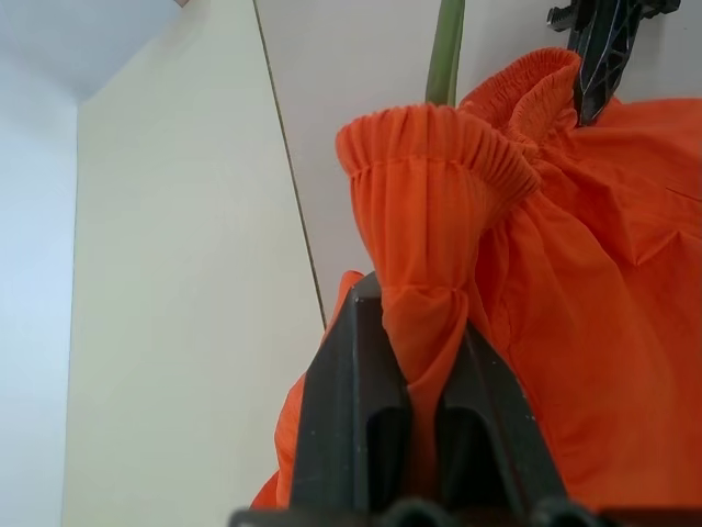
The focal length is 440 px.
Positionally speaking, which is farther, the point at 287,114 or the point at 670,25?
the point at 287,114

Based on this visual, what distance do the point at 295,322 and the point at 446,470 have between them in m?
0.302

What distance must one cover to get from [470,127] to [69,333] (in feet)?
2.081

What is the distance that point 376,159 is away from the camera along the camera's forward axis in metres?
0.064

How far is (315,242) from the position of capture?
14.48 inches

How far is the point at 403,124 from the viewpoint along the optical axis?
6.3 cm

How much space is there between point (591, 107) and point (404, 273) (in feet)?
0.654

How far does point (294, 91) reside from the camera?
1.420 feet

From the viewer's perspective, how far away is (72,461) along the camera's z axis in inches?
19.27

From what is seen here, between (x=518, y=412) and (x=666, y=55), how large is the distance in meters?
0.282

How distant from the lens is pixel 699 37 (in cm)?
23.9

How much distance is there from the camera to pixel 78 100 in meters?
0.738

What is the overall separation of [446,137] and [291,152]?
36.7 centimetres

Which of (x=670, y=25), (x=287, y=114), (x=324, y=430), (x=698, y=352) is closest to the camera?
(x=324, y=430)

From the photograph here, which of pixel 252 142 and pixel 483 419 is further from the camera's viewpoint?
pixel 252 142

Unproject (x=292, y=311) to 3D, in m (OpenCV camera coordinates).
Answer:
(-0.048, 0.038, 0.362)

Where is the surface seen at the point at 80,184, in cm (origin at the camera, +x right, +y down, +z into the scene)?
(-42.0, -12.6, 66.7)

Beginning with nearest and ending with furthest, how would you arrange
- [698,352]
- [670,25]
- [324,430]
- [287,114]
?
[324,430] → [698,352] → [670,25] → [287,114]

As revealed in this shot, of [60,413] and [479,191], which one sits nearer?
[479,191]

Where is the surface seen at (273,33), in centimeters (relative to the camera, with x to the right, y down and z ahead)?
(-8.5, -25.8, 47.7)

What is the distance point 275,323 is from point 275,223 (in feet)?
0.307

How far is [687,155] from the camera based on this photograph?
188mm

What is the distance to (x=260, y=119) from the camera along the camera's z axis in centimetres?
45.0
